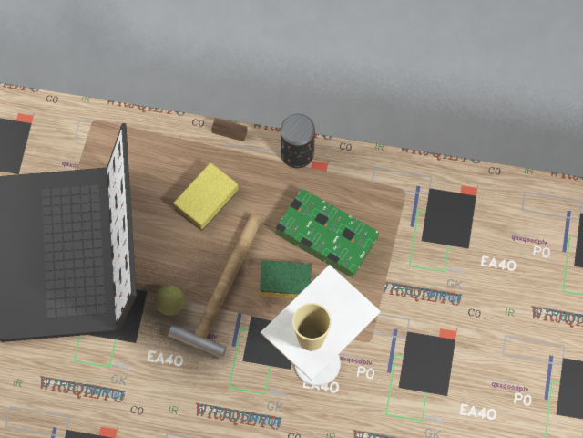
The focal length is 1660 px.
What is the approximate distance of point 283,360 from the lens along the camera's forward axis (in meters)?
3.127

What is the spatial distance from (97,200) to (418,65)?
1.194 metres

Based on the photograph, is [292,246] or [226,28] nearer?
[292,246]

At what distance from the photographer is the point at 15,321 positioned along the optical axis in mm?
3139

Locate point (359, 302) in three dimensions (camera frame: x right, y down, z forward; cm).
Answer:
(11.8, 14.5, 288.8)

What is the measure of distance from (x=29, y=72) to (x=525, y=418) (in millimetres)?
1668

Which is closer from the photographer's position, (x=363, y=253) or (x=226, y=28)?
(x=363, y=253)

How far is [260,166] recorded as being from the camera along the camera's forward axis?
3.268 m

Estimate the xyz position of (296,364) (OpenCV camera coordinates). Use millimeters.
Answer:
(9, 249, 2847)

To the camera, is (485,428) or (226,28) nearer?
(485,428)

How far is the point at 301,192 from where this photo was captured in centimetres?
320.7

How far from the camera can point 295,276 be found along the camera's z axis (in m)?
3.150

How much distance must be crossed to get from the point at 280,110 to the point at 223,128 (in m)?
0.830

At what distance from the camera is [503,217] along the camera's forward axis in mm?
3232

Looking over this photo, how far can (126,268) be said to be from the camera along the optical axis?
9.883 feet

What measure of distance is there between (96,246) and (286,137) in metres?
0.423

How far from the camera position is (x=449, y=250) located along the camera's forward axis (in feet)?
10.524
